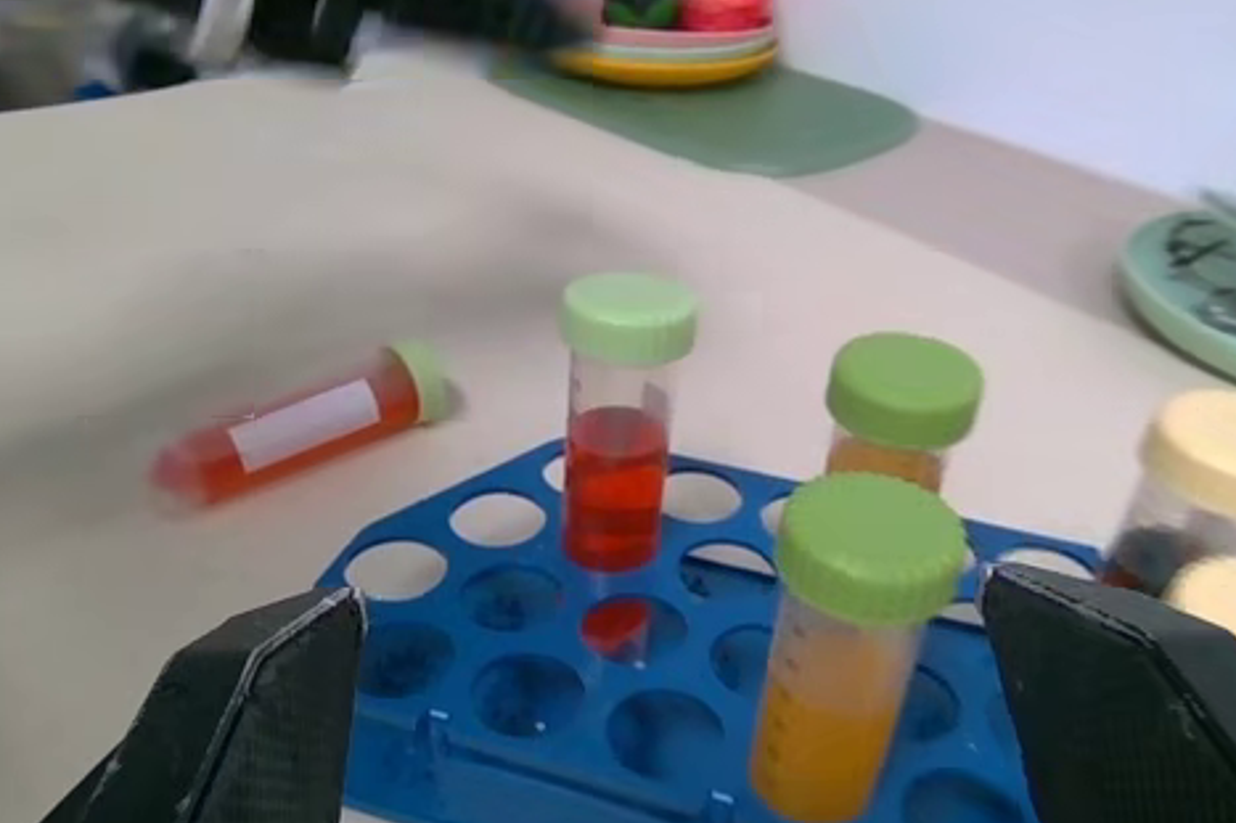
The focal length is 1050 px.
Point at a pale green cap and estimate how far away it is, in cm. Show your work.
Position in the image: (872, 546)
Endpoints: (779, 550), (964, 550)
Apparent size = 964 - 779 = 185 px
Actual size ≈ 3.2 cm
Depth = focal length × actual size / apparent size = 1050 × 3.2 / 185 = 18.2 cm
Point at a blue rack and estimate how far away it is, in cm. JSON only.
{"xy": [567, 755], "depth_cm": 23.6}
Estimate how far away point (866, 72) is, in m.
0.774
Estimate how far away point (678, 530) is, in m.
0.299
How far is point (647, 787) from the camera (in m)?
0.230
